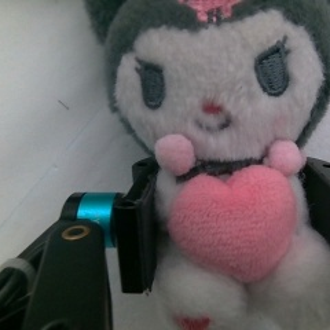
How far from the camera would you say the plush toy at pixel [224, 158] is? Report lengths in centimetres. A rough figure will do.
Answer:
approximately 6 centimetres
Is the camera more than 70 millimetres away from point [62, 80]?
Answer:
yes
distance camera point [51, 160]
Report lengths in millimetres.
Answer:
approximately 119 millimetres
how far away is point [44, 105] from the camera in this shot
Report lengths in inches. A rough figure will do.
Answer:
approximately 5 inches
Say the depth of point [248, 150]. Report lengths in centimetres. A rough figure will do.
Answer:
approximately 6 centimetres
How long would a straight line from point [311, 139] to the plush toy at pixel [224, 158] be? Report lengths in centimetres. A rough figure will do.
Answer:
approximately 7 centimetres
